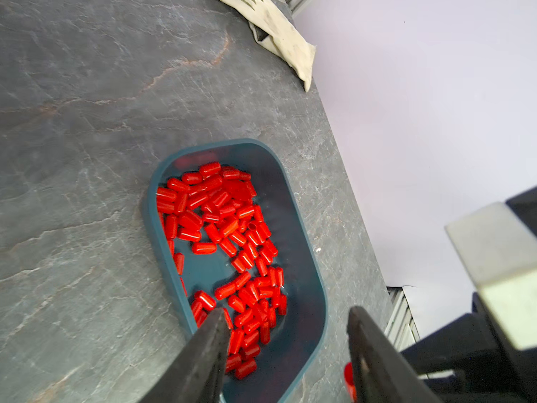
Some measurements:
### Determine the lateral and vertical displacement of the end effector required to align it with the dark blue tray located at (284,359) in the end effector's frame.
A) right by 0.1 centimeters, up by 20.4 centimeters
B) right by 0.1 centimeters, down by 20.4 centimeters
B)

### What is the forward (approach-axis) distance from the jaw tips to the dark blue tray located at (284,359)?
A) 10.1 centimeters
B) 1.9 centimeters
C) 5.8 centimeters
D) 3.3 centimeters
A)

